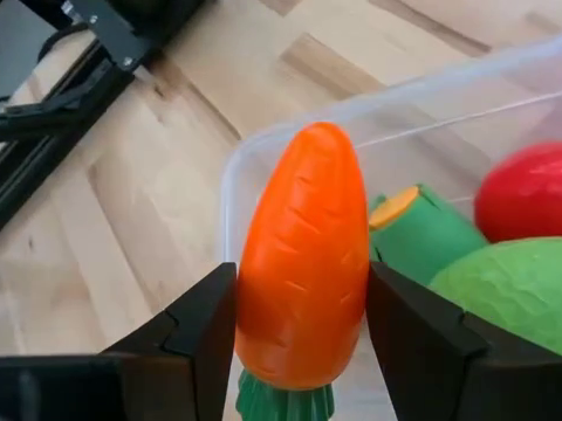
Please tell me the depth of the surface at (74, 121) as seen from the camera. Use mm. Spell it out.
three hundred seventy-five millimetres
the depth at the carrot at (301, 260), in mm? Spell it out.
ninety-two millimetres
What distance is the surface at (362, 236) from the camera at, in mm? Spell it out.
ninety-seven millimetres
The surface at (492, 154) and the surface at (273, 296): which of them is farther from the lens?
the surface at (492, 154)
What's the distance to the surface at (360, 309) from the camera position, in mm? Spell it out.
one hundred millimetres
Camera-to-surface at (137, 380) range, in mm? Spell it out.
thirty-nine millimetres
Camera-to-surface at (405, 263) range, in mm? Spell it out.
one hundred fifty-two millimetres
